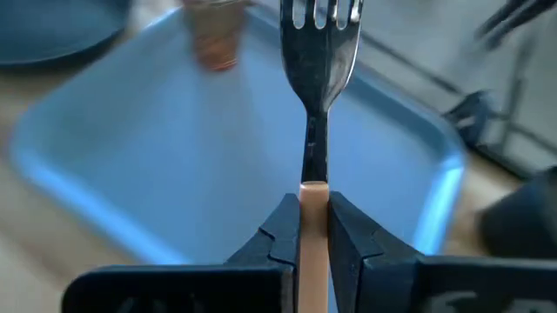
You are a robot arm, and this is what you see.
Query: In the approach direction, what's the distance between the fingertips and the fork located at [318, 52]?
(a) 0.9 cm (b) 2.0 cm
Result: a
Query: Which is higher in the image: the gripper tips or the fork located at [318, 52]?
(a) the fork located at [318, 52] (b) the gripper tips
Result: a
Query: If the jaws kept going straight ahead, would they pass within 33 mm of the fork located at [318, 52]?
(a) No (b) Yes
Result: a
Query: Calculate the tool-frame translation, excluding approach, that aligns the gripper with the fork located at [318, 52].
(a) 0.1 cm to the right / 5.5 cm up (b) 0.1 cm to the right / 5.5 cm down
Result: a
